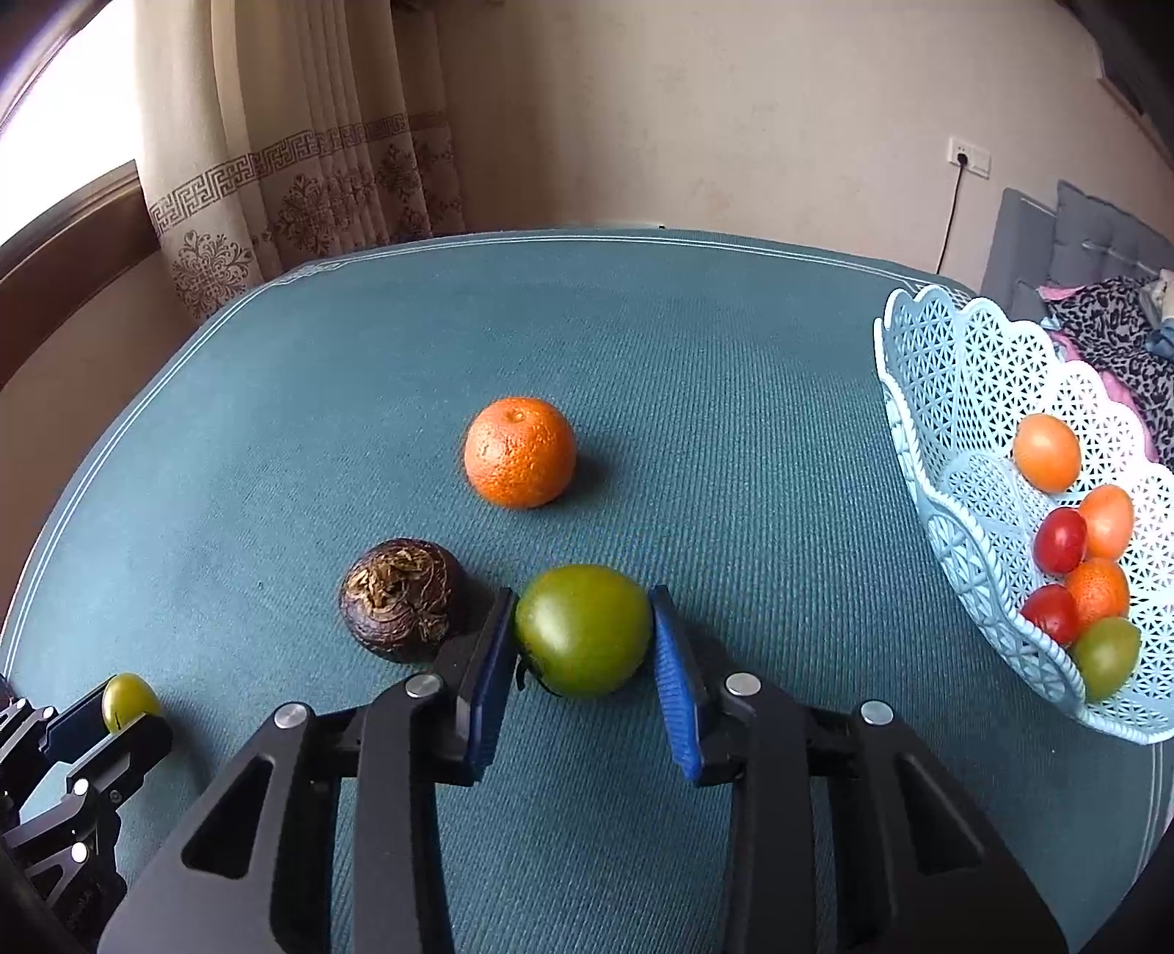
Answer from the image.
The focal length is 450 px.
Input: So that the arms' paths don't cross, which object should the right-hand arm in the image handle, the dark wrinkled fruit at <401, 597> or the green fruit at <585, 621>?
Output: The green fruit
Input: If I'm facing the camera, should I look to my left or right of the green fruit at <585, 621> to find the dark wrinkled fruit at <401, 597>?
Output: Right
